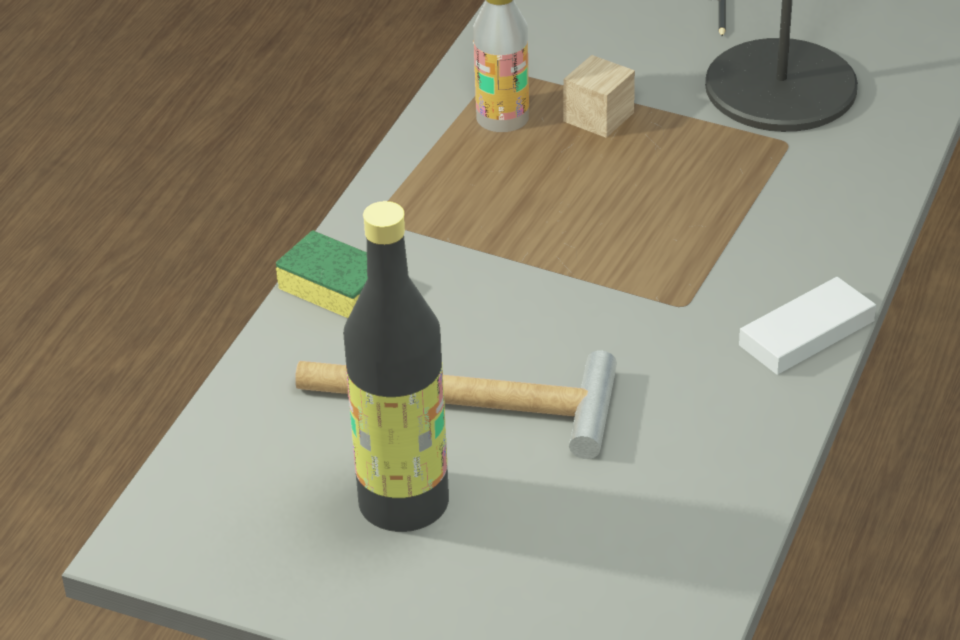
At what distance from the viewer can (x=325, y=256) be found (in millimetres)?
2064

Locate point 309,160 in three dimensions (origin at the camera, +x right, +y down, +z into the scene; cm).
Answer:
(-27.1, -25.4, 356.5)

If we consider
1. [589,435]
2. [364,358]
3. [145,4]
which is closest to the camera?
[364,358]

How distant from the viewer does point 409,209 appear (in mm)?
2166

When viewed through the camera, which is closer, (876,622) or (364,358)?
(364,358)

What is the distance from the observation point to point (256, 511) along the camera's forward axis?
1.86 meters

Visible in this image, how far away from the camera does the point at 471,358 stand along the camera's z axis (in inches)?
78.72

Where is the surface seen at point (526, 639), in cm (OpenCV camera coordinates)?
(3.6, 24.9, 174.7)

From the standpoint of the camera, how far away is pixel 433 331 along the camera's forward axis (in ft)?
5.68

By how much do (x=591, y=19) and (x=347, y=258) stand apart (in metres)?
0.50

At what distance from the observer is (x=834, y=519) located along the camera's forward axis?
2.93 meters

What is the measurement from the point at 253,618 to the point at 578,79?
28.38 inches

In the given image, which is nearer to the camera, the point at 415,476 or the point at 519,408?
the point at 415,476

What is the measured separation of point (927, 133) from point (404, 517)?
741mm

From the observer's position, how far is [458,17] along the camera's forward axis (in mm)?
3869

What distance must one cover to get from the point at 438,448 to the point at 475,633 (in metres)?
0.15

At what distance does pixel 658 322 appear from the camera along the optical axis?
203.0 centimetres
